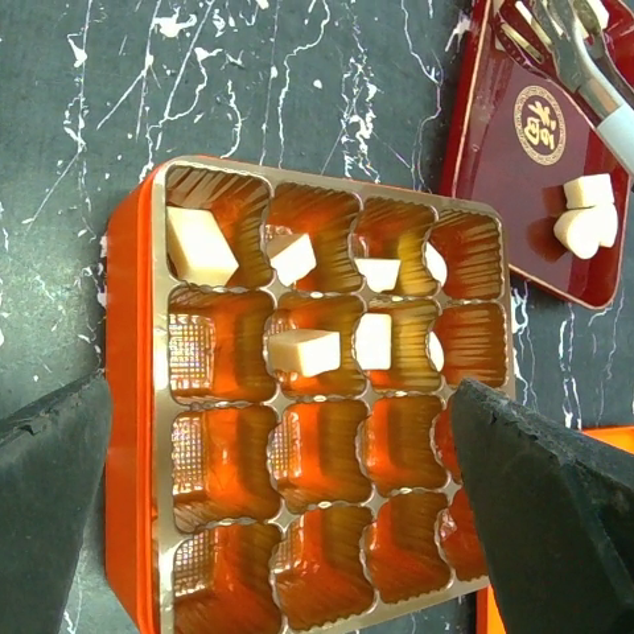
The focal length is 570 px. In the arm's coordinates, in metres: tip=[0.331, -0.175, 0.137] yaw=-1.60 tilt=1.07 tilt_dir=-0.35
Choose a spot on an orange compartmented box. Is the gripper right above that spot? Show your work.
Orange compartmented box: at (288, 514)
Going straight down, the gripper lands at: (144, 386)
Gap right in the image: about 0.036 m
Gap up in the image: about -0.047 m
Image right, in the arm's axes = (cos(yaw), sin(yaw)) = (cos(-1.60), sin(-1.60)) = (-0.029, -1.000)
Image up, in the arm's axes = (-sin(yaw), cos(yaw)) = (1.000, -0.029)
Move = gap right * image right + gap up * image up = 0.036 * (-0.029, -1.000) + (-0.047) * (1.000, -0.029) = (-0.048, -0.035) m
New position = tip + move = (0.331, -0.175) + (-0.048, -0.035) = (0.283, -0.210) m
Distance to move = sqrt((-0.048)^2 + (-0.035)^2) = 0.059 m
Lined up (within 0.02 m)? 0.059 >= 0.02, so no
